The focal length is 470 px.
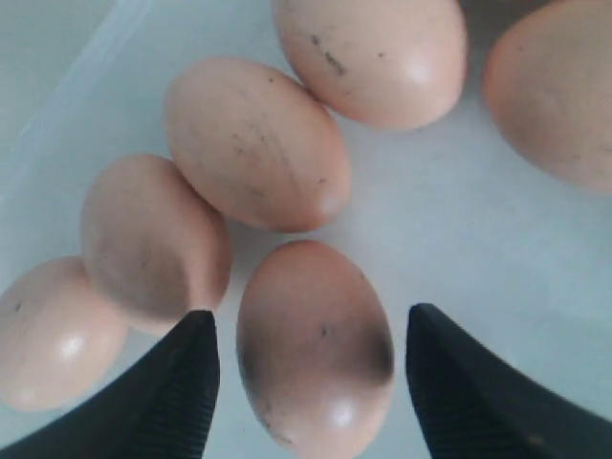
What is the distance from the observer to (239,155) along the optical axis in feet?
0.391

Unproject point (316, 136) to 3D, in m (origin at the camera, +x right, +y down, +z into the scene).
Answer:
(0.003, -0.019, 0.121)

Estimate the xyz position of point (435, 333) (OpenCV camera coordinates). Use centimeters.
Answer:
(2.7, 2.5, 9.8)

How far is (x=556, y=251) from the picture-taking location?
14.1 centimetres

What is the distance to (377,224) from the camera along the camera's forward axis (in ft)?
0.515

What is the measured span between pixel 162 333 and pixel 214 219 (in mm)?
38

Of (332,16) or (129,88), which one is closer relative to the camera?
(332,16)

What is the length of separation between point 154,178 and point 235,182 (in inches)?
1.15

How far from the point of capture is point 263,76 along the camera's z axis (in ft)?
0.403

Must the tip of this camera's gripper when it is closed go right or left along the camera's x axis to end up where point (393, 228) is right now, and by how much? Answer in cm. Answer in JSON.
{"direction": "right", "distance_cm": 2.8}

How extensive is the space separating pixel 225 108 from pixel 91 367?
3.78 inches

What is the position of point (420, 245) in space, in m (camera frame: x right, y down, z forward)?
(0.037, 0.011, 0.153)

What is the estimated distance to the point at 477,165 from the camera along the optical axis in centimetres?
14.6

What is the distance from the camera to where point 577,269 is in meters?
0.139

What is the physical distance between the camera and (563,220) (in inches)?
5.50

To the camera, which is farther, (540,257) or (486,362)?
(540,257)

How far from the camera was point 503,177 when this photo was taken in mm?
144

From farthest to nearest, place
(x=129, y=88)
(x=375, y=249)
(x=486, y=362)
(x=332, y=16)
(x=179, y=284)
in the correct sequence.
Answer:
(x=129, y=88), (x=375, y=249), (x=179, y=284), (x=332, y=16), (x=486, y=362)

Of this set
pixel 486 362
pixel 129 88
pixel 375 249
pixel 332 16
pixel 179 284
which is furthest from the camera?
pixel 129 88

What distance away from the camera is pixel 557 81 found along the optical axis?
97 millimetres

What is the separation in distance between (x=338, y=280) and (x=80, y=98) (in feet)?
0.462

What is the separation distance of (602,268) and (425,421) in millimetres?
75

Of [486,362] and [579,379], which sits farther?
[579,379]

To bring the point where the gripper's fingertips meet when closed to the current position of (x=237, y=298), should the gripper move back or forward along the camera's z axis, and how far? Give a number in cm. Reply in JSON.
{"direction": "forward", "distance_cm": 5.4}

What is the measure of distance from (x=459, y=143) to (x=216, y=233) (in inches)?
3.14

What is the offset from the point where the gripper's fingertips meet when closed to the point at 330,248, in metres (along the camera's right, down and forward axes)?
(0.006, -0.024, 0.010)

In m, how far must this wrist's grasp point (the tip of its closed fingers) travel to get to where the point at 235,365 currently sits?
0.066
